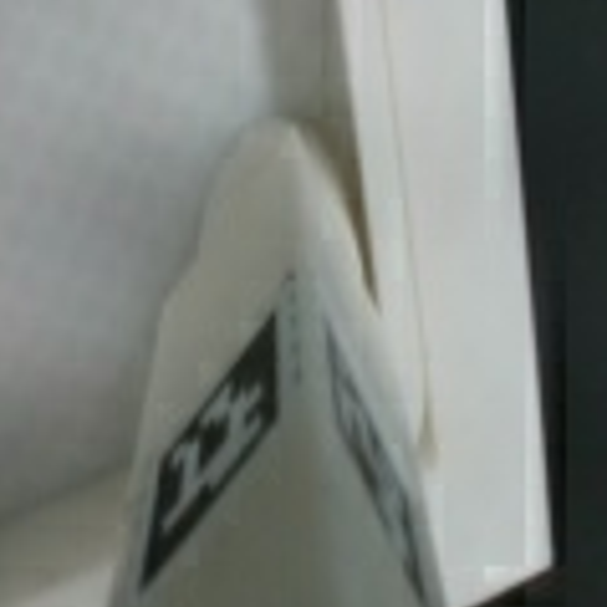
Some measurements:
1. If I'm looking through this camera, how far away is pixel [604, 28]?
175 millimeters.
2. If I'm looking through this camera, how far away is pixel [7, 599]?
166 millimeters.
3. If I'm looking through this camera, how far away is pixel [109, 380]?
182 millimeters.
4. If I'm looking through this camera, how far away is pixel [33, 476]?
185 millimeters.
5. If I'm looking through this camera, how far away is pixel [160, 441]?
112 millimeters.
6. If I'm looking through this camera, how far away is pixel [165, 33]?
168 millimeters.
